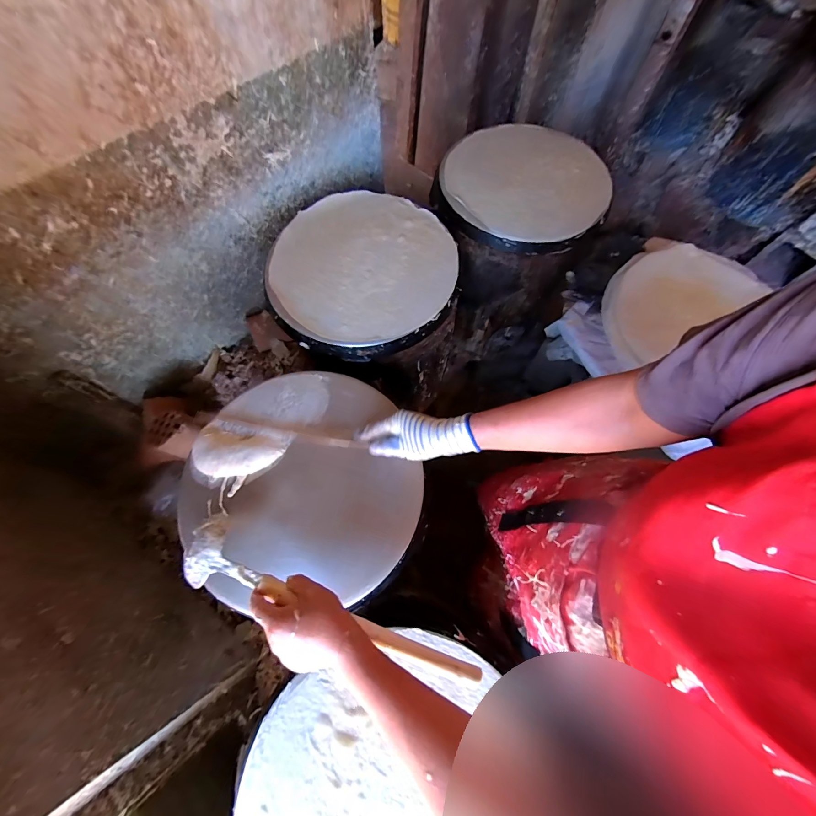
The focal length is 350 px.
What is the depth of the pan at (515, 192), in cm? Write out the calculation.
Endpoints: (438, 185), (613, 185)
Real size ≈ 39.1 cm
Apparent size = 613 - 438 = 175 px
Depth = focal length × real size / apparent size = 350 × 39.1 / 175 = 78.2 cm
